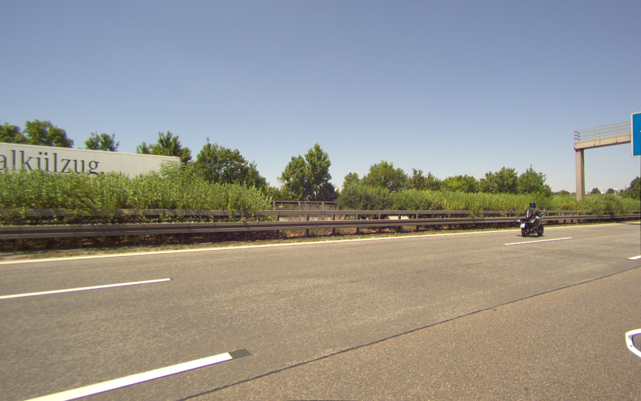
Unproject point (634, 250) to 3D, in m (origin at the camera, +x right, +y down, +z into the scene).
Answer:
(9.91, 1.46, 10.45)

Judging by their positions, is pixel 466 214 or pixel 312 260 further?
pixel 466 214

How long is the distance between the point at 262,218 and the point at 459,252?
663 centimetres

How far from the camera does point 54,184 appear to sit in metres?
8.78

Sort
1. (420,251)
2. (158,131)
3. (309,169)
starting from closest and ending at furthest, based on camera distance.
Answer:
(420,251)
(158,131)
(309,169)

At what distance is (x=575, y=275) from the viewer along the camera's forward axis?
6.88 m

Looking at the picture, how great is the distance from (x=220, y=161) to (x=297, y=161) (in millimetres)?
9504

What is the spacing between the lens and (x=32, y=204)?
8.52 meters

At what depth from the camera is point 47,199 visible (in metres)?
8.77

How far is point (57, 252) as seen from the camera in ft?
27.0

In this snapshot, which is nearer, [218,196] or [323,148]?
[218,196]

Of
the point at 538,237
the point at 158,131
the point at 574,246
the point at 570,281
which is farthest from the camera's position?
the point at 158,131

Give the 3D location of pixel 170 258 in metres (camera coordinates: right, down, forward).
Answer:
(-3.54, 1.25, 7.62)

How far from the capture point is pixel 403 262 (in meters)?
7.90

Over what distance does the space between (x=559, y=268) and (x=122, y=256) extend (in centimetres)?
1025

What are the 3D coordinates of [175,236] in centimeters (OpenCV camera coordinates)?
(-489, 106, 1087)

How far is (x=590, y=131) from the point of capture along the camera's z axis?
29310 mm

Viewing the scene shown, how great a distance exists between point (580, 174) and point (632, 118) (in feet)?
18.9

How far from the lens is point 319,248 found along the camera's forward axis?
9645 mm

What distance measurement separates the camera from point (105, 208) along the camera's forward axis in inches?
366

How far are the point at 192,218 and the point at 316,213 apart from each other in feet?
16.3

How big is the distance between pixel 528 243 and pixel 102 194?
13.9 m

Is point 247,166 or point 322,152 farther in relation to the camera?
point 322,152
